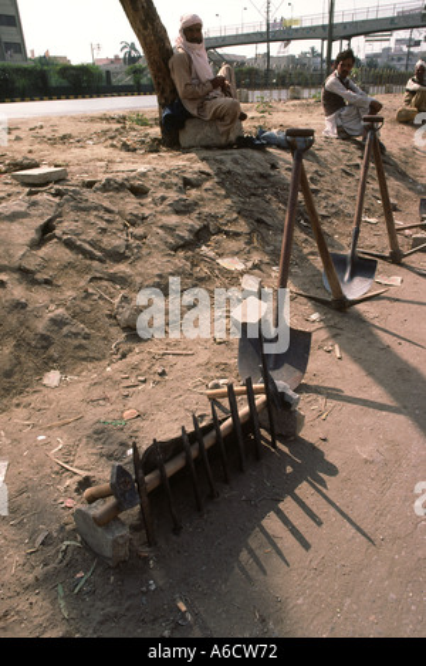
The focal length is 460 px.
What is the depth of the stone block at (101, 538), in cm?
182.2
